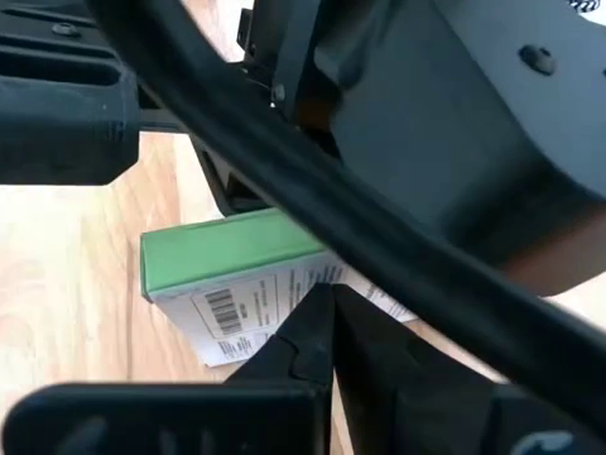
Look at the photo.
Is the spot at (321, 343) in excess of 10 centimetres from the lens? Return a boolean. false
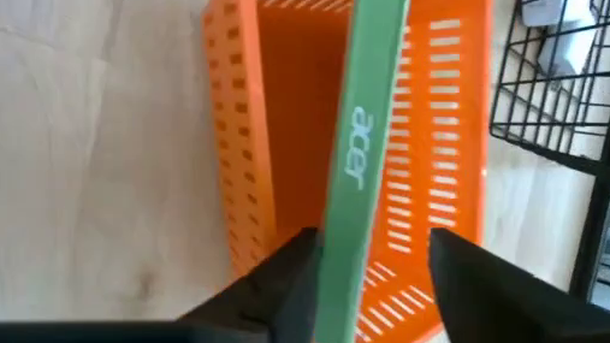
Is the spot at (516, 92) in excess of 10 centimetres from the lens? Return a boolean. true
